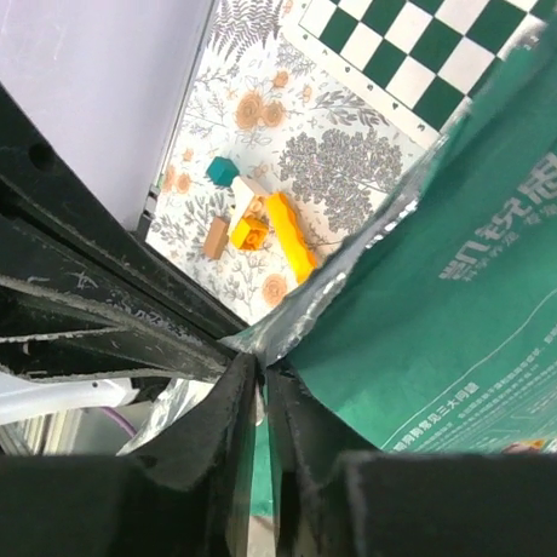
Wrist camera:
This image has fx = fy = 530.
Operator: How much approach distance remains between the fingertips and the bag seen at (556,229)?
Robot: About 0.017 m.
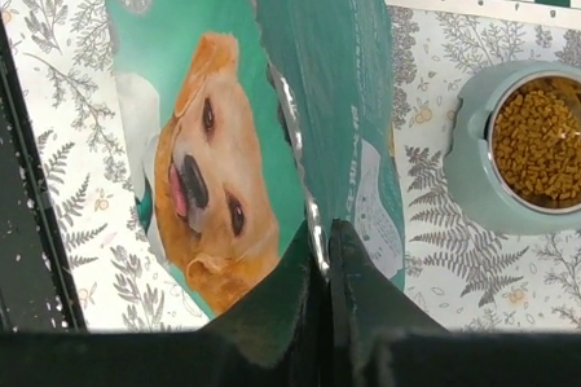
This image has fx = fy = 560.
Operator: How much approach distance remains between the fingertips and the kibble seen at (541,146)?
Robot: About 0.242 m.
